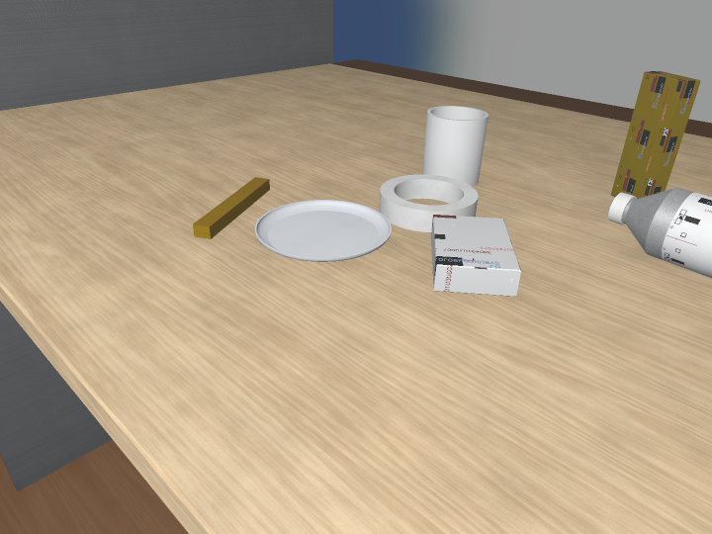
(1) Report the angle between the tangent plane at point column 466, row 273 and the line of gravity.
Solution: 0 deg
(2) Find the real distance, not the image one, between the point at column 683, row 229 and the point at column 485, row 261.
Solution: 0.179 m
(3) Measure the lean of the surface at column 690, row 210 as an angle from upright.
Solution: 52 deg
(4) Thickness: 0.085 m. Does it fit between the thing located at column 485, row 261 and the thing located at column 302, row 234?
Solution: No
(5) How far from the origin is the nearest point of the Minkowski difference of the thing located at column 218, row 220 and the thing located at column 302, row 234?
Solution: 0.034 m
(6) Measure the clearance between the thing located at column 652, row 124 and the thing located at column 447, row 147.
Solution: 0.157 m
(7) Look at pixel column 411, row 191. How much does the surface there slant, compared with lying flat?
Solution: 90 deg
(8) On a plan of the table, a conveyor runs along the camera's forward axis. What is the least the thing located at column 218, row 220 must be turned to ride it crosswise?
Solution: 74 deg
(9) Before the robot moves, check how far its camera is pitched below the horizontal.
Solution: 30 deg
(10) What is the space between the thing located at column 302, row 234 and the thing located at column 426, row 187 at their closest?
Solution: 0.008 m
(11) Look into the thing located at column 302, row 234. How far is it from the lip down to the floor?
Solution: 0.008 m
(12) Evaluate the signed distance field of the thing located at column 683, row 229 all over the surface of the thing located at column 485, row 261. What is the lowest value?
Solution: 0.104 m
